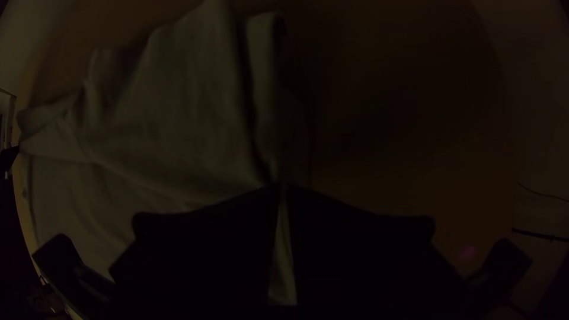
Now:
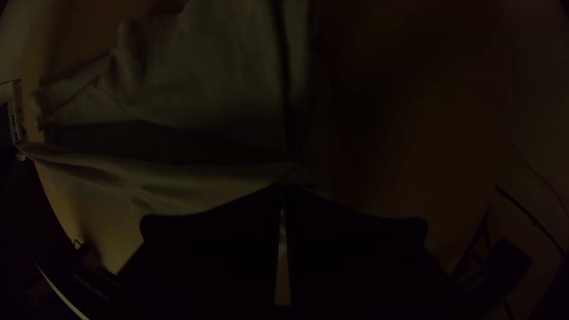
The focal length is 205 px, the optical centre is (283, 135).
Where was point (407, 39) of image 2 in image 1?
[395, 73]
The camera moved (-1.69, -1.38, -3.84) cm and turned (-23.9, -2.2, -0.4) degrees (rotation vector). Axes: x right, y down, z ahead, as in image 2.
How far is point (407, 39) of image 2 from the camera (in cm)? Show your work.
Same point in image 1: (395, 73)
Lens distortion: too large to triangulate
Estimated depth: about 14.1 cm
